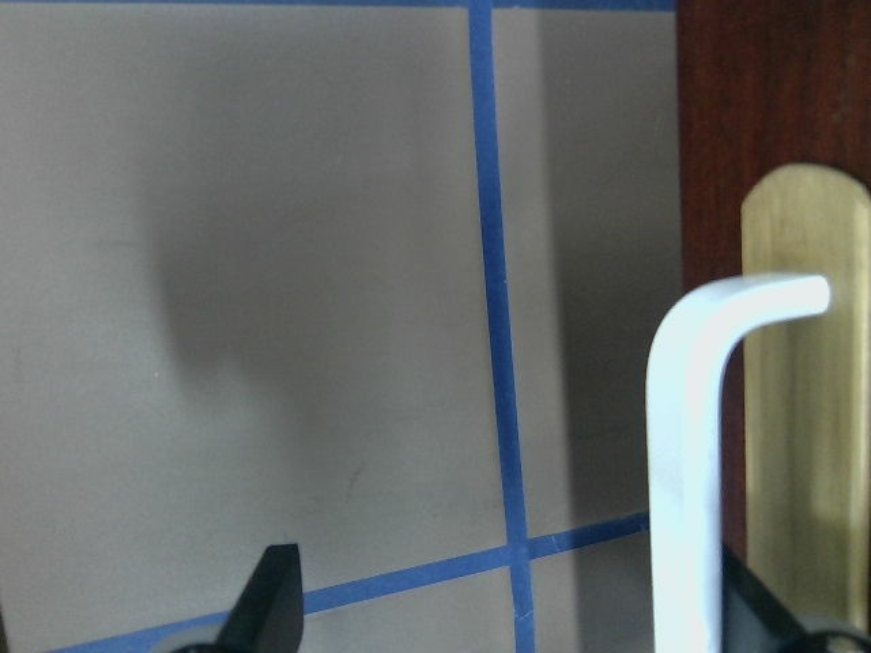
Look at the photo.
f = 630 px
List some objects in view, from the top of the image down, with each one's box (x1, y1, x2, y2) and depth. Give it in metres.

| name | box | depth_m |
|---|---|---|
| dark brown wooden door | [678, 0, 871, 555] | 0.129 |
| light wooden plate | [742, 165, 871, 630] | 0.120 |
| white handle | [646, 275, 830, 653] | 0.106 |

